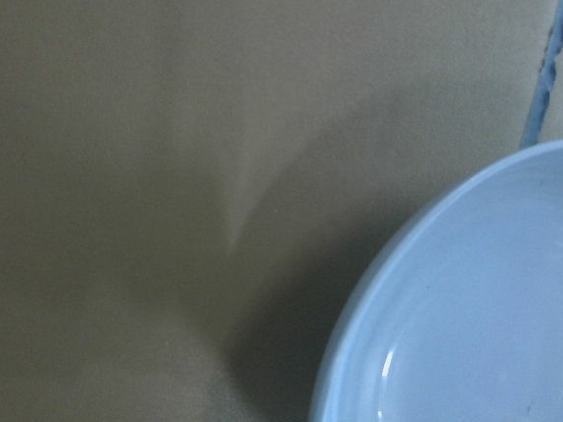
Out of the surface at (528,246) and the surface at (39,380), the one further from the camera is the surface at (528,246).
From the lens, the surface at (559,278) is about 196 mm away.
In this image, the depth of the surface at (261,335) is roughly 164 mm.
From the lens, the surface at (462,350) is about 187 mm away.
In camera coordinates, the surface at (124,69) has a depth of 130 mm.
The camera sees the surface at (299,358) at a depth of 172 mm.
